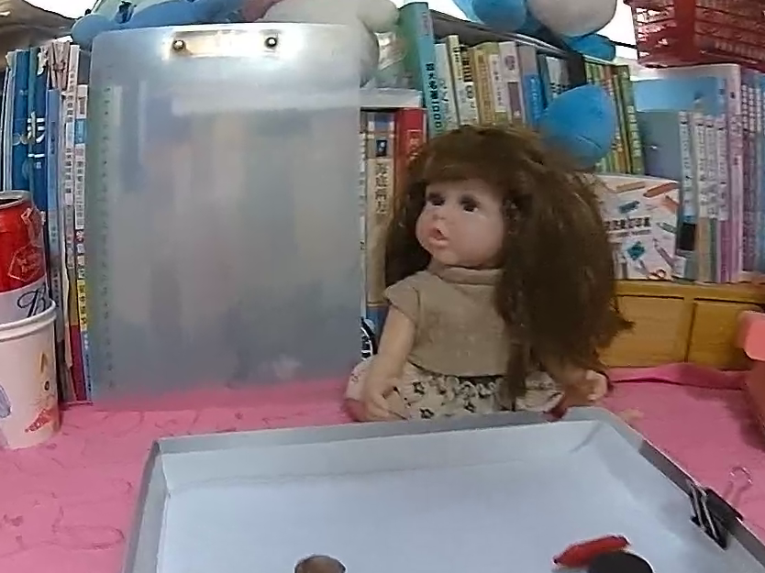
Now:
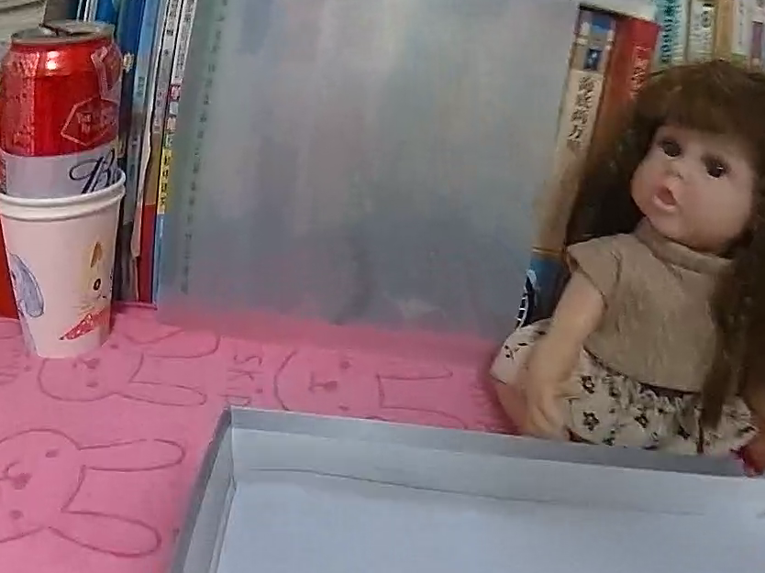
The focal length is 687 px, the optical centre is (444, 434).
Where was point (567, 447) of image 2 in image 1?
[402, 425]
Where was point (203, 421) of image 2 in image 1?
[140, 460]
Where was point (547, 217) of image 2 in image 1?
[372, 278]
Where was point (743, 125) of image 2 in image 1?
[481, 169]
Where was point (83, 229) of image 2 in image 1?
[33, 344]
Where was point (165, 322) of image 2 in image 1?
[101, 410]
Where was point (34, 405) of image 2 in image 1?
[15, 477]
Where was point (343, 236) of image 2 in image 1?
[221, 322]
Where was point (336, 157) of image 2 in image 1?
[205, 264]
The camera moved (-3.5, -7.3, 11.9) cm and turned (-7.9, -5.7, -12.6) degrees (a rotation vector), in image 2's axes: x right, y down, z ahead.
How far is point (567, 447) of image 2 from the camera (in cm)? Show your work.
In image 1: (402, 425)
Lens distortion: small
With the camera's turn undone = (402, 425) rotated by (7.9, 5.7, 12.6) degrees = (483, 329)
Parallax in y = 329 − 447 = -118 px
Pixels from centre = 329 − 434 = -105 px
Depth = (focal length × move down − pixels from centre × move ahead) / parallax = (687 × (-7.3) − (-105) × 11.9) / (-118) = (-5015.1 − (-1249.5)) / (-118) = -3765.6 / (-118) = 31.9 cm
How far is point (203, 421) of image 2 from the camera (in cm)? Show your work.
In image 1: (140, 460)
Lens distortion: too large to triangulate
Depth by eye ≈ 32.8 cm
